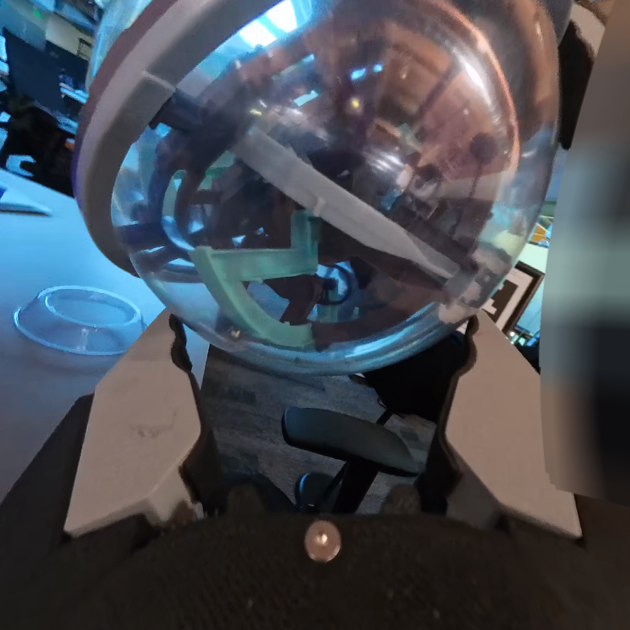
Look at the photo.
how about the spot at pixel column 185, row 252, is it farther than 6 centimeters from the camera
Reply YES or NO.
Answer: YES
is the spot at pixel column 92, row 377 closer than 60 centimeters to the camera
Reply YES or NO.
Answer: YES
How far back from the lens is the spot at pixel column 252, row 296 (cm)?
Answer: 10 centimeters
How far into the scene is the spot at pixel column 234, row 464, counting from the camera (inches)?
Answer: 46 inches
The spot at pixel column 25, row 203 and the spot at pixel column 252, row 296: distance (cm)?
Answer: 63 centimeters
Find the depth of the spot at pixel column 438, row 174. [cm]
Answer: 8 centimeters
